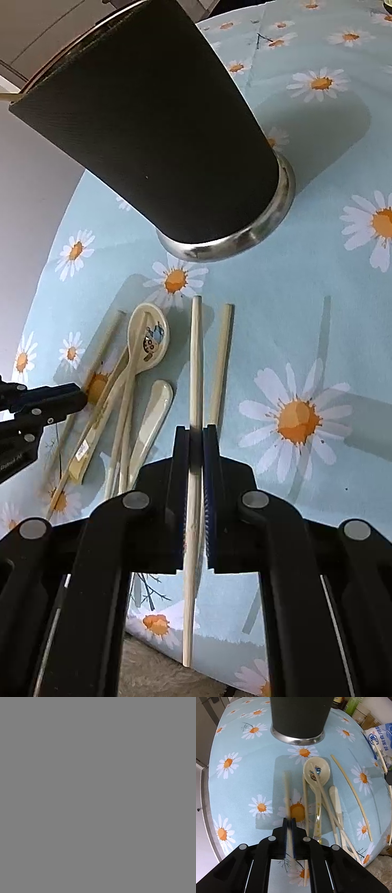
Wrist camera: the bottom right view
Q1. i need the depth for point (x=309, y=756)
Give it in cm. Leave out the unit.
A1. 15.4

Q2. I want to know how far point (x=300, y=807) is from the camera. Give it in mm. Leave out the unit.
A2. 134

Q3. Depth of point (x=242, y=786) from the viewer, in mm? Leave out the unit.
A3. 135

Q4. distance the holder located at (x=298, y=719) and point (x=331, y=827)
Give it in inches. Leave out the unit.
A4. 6.9

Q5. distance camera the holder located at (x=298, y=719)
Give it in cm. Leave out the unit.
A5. 10.9

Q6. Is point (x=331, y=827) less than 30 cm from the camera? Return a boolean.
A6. True

